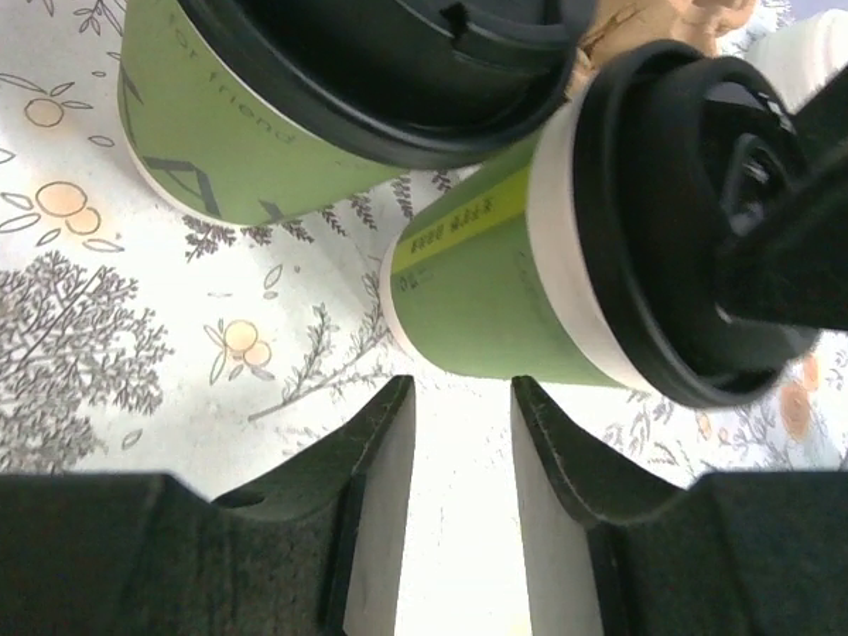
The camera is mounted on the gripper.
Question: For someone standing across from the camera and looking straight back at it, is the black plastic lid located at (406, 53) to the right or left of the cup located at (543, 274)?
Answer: Right

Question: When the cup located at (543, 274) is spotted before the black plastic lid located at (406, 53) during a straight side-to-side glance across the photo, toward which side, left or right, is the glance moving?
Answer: Left

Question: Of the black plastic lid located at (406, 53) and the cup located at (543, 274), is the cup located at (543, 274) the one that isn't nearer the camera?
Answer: Yes

